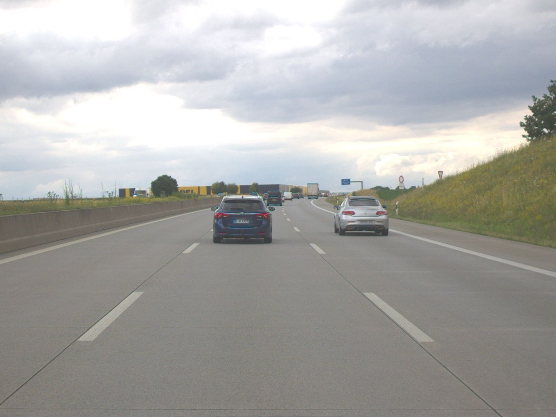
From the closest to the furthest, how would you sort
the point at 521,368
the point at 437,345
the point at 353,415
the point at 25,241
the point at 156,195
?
the point at 353,415 → the point at 521,368 → the point at 437,345 → the point at 25,241 → the point at 156,195

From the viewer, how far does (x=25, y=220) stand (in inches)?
1229

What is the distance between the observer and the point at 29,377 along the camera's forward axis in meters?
9.78

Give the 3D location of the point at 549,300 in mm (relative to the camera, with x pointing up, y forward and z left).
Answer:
(-1314, 17249, -3916)

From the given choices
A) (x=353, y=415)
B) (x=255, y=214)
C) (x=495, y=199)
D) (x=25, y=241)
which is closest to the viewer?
(x=353, y=415)

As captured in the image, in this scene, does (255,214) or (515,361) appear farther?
(255,214)

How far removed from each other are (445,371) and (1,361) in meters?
3.94

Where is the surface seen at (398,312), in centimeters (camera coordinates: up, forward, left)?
(-132, 1535, -156)

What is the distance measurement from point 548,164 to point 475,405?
67412 millimetres

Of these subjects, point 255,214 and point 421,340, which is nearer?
point 421,340

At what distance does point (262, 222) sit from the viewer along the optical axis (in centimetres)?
3332

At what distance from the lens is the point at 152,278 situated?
21077 millimetres

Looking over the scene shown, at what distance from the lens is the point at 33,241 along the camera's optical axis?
104 ft

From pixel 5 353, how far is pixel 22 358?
31cm

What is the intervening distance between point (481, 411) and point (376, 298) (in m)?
8.83

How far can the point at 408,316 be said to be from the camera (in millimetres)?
14778

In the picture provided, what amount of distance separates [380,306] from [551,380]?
6.25 m

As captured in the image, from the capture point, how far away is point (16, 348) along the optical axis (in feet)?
38.1

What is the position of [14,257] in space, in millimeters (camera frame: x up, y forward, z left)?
(-1096, 26681, 5912)

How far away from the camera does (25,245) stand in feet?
100

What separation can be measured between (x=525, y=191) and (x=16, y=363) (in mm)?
57103

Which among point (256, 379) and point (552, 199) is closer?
point (256, 379)

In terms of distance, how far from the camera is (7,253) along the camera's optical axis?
93.0ft
